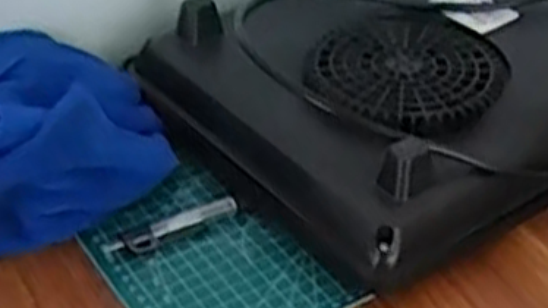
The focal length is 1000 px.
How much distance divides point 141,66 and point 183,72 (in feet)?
0.124

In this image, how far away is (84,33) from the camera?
2.535 ft

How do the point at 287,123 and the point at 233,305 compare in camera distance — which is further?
the point at 287,123

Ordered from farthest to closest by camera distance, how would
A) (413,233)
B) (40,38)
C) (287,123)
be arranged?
(40,38) > (287,123) > (413,233)

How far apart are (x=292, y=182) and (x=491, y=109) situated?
12.8cm

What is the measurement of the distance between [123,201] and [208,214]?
0.055 meters

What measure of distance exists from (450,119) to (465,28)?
0.106 m

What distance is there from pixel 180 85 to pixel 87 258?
0.475ft

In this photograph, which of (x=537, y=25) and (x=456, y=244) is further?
(x=537, y=25)

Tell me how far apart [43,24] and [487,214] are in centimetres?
34.4

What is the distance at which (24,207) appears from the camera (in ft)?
1.929

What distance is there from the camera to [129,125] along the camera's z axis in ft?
2.055

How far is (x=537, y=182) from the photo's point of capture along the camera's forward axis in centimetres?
58.4

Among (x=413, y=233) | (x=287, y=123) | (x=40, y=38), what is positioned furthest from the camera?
(x=40, y=38)

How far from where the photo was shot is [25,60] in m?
0.646

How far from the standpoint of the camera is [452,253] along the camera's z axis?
22.20 inches

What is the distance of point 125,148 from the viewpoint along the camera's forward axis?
0.610 metres

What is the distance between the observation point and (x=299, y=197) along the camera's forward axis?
0.591m

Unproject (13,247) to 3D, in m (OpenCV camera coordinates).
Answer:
(-0.153, 0.055, 0.596)

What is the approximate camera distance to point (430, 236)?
55.1 centimetres

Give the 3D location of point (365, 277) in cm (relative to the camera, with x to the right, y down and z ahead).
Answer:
(4.9, 6.6, 53.4)

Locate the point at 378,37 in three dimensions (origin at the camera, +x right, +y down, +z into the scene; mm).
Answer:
(69, -76, 655)
